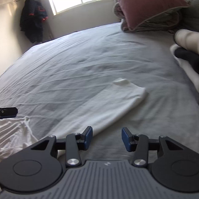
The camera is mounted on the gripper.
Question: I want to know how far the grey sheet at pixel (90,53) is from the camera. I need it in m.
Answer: Approx. 0.511 metres.

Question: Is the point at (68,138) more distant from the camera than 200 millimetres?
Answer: No.

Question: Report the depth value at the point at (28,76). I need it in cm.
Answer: Approx. 55.2 centimetres.

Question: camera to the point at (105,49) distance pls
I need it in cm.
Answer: Approx. 50.3 centimetres.

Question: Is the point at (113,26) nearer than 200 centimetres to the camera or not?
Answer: Yes.

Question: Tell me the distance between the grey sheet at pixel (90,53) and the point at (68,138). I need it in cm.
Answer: Approx. 49.1 centimetres.

